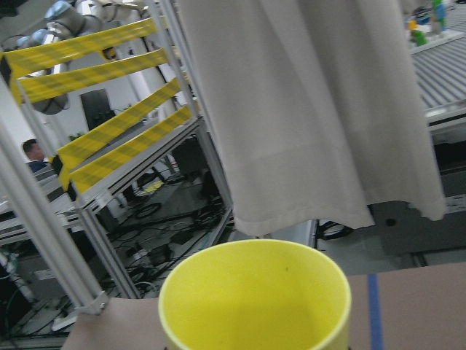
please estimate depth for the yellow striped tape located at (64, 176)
126.3 cm
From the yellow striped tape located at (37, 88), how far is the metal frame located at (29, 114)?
13.0 cm
